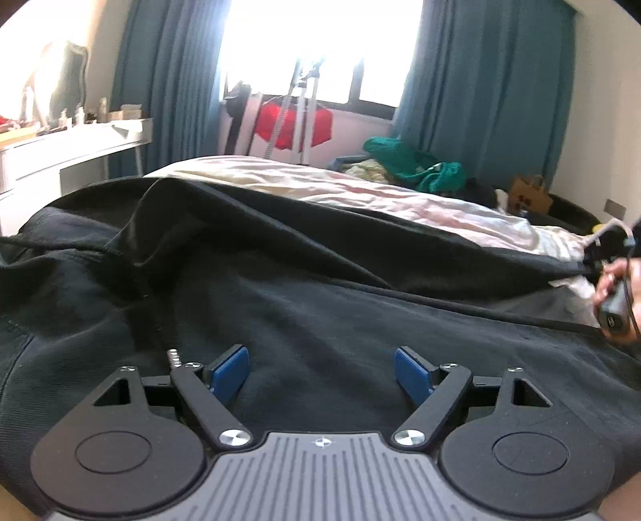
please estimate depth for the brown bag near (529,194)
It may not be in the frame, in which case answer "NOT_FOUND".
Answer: 1.48 m
